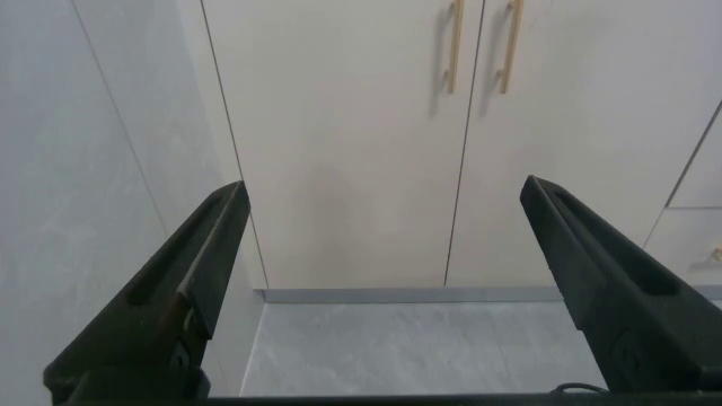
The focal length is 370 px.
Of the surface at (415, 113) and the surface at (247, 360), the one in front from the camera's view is the surface at (415, 113).
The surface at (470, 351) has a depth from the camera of 79.5 cm.
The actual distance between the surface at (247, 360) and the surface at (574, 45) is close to 83.4 cm.
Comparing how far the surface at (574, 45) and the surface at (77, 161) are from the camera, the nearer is the surface at (77, 161).
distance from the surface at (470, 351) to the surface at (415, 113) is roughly 53.6 cm
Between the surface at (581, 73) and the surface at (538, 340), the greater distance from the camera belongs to the surface at (538, 340).
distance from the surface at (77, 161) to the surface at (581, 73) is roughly 66.0 cm
